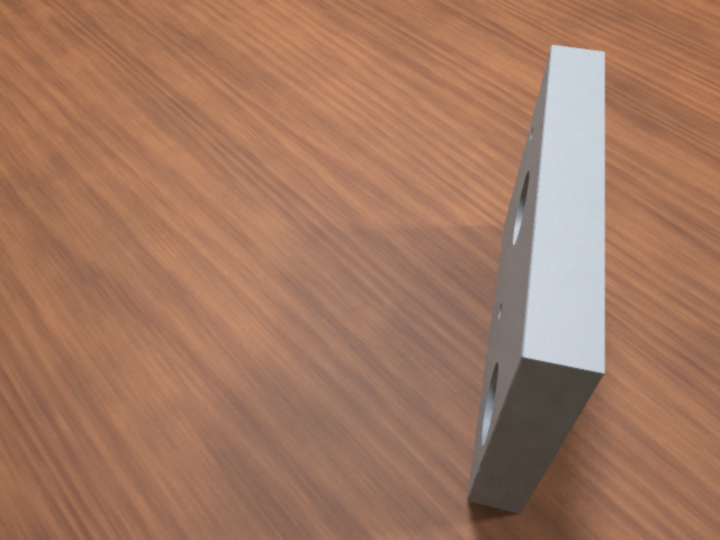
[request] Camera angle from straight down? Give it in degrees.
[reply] 39
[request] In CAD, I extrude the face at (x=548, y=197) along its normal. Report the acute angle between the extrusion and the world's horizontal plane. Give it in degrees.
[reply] 90
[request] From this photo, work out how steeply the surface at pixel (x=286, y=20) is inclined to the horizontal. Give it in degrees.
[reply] 0
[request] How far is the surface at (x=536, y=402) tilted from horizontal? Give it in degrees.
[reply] 90
